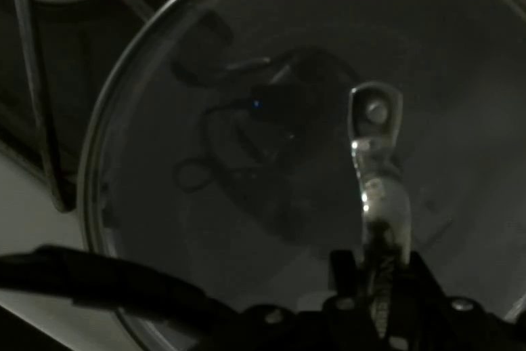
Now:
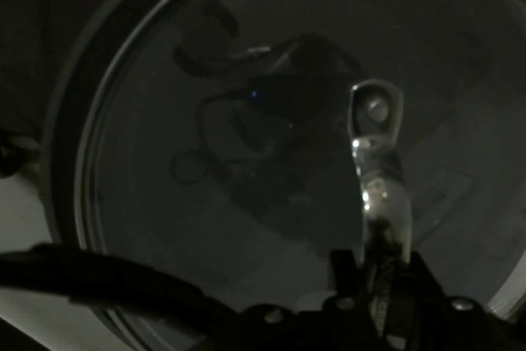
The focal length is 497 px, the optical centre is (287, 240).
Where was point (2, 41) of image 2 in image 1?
[59, 91]
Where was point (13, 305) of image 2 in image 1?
[73, 330]
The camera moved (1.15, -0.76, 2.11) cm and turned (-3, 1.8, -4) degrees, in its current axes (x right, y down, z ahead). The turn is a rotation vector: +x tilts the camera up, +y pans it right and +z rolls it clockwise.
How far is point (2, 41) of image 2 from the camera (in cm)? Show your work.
Same point in image 1: (59, 91)
Lens distortion: small
With the camera's turn undone = (59, 91) rotated by (3, -1.8, 4) degrees = (48, 43)
Parallax in x = 48 − 2 = 46 px
Pixels from centre = 48 − 287 = -239 px
Depth = (focal length × move right − pixels from centre × move ahead) ÷ parallax = (497 × 1.15 − (-239) × 2.11) ÷ 46 = (571.55 − (-504.29)) ÷ 46 = 1075.84 ÷ 46 = 23.4 cm
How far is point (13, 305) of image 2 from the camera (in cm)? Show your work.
Same point in image 1: (73, 330)
Lens distortion: small
With the camera's turn undone = (73, 330) rotated by (3, -1.8, 4) degrees = (51, 289)
Parallax in x = 51 − 13 = 38 px
Pixels from centre = 51 − 287 = -236 px
Depth = (focal length × move right − pixels from centre × move ahead) ÷ parallax = (497 × 1.15 − (-236) × 2.11) ÷ 38 = (571.55 − (-497.96)) ÷ 38 = 1069.51 ÷ 38 = 28.1 cm
